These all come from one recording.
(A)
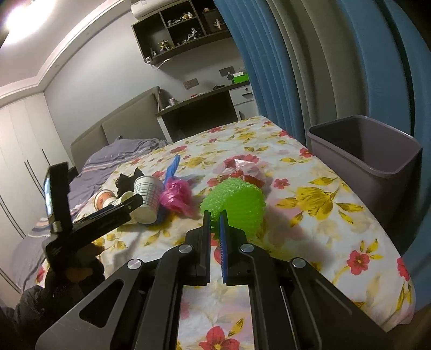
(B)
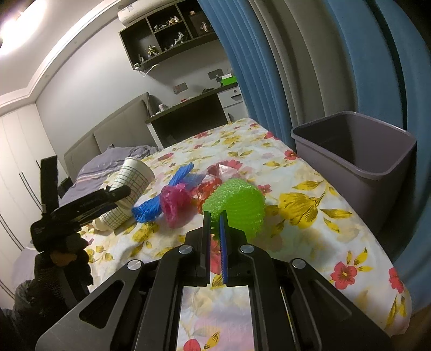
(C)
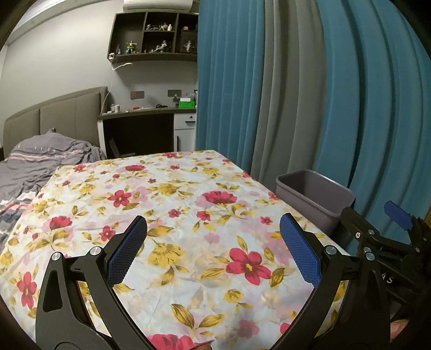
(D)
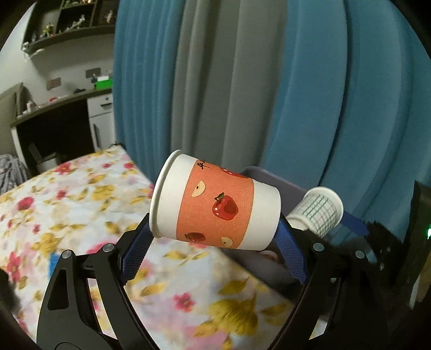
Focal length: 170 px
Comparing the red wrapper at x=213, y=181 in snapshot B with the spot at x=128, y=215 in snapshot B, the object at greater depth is the spot at x=128, y=215 in snapshot B.
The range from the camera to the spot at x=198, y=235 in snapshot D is 9.8cm.
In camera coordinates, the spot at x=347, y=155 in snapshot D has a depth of 25.1cm.
